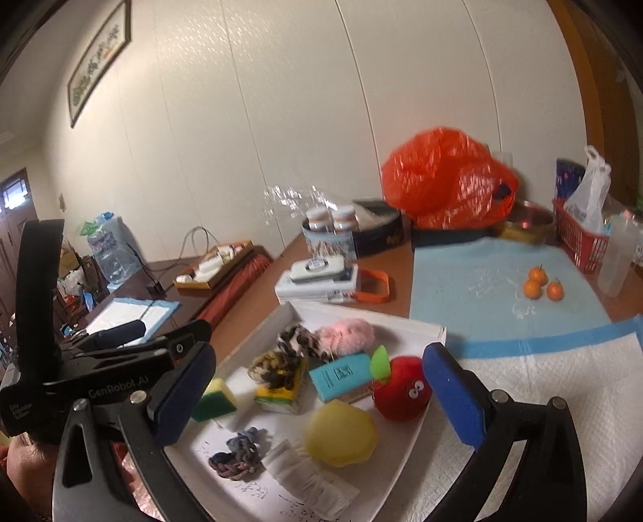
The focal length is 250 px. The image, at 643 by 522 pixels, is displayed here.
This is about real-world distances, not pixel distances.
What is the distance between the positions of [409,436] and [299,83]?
857mm

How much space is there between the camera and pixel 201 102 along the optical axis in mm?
699

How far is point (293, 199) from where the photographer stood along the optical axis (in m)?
0.724

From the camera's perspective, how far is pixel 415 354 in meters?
0.294

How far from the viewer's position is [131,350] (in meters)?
0.103

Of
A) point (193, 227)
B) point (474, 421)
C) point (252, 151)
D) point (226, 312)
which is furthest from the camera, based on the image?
point (193, 227)

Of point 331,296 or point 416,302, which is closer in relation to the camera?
point 416,302

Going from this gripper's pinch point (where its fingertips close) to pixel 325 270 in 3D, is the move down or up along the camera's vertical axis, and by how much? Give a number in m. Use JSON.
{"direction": "up", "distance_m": 0.038}

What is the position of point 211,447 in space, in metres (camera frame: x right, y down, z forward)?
(-0.132, 0.216, 0.225)

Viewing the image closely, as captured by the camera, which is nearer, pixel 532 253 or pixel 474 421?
pixel 474 421

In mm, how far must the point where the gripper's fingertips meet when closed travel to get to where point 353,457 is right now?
130

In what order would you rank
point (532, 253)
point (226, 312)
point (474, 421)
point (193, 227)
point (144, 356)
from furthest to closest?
point (193, 227), point (226, 312), point (532, 253), point (144, 356), point (474, 421)

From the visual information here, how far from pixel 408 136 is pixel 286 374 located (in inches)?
26.54

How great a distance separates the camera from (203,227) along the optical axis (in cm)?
102.2

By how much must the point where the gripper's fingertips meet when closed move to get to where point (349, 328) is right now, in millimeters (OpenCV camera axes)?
(34, 30, 151)

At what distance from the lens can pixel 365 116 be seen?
60.9 cm

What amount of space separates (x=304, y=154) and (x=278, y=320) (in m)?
0.565

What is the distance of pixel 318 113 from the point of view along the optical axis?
64.2cm

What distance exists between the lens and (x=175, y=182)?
93.6 cm

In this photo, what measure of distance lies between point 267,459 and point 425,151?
56.7cm

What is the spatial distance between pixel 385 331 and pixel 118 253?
5.301ft

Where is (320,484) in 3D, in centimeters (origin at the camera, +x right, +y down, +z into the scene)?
(0.1, 18.3, 15.4)

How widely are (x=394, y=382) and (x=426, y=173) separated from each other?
15.96 inches

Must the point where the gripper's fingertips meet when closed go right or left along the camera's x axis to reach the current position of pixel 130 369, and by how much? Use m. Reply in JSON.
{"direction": "left", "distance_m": 0.094}

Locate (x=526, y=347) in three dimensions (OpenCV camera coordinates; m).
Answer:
(0.283, 0.105, 0.237)

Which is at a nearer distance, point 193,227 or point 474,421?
point 474,421

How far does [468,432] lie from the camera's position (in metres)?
0.061
